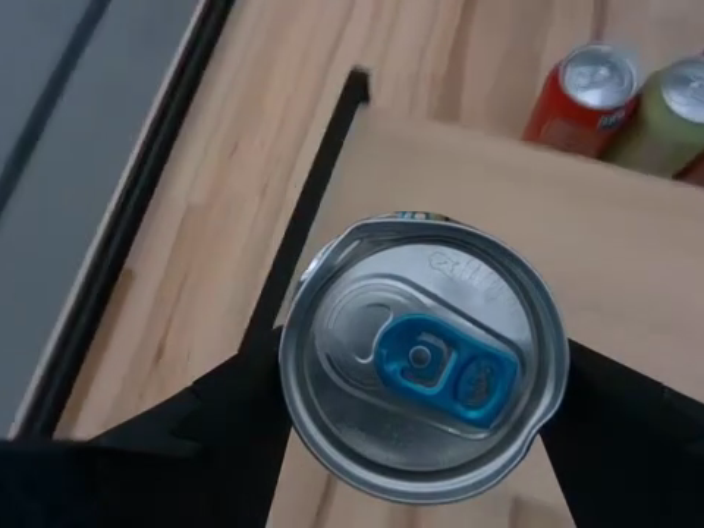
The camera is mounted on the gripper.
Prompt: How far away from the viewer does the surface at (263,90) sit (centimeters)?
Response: 47.1 cm

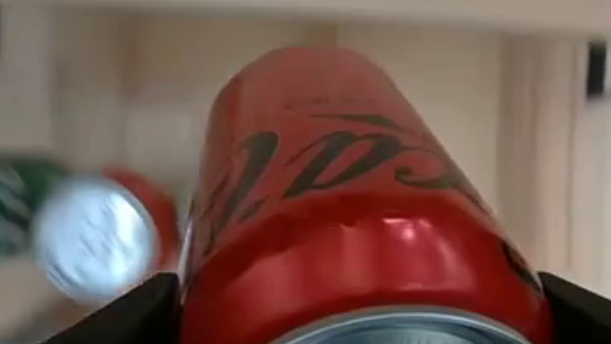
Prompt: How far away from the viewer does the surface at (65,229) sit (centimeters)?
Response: 25.6 cm

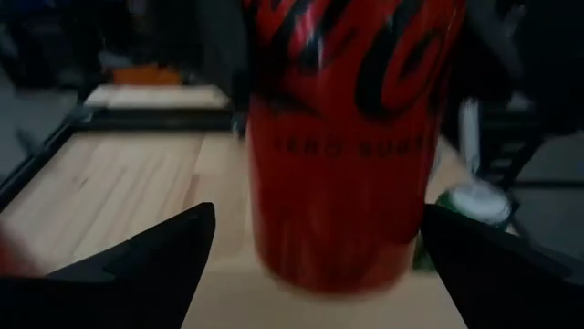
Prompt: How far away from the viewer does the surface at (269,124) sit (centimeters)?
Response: 8.3 cm

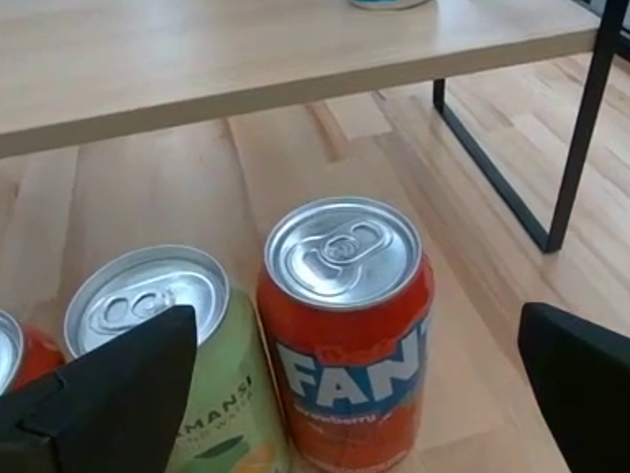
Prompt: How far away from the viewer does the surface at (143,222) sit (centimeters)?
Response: 39.5 cm

